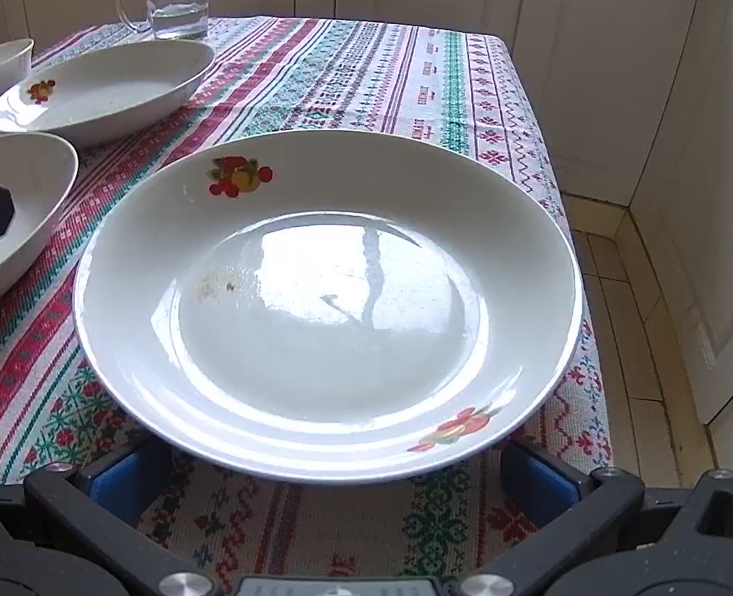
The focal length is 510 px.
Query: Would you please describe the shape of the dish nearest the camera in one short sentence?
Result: The nearest dish is round.
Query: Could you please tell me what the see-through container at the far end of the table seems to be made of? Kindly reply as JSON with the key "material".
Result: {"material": "glass"}
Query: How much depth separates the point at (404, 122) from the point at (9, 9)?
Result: 0.628 m
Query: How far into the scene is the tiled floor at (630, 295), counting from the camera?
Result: 1.081 m
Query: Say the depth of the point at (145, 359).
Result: 0.156 m
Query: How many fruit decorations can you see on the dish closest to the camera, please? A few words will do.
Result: Two fruit decorations
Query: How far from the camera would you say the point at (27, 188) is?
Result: 0.241 m
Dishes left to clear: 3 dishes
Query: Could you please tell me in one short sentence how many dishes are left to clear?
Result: There are 3 dishes left to clear.
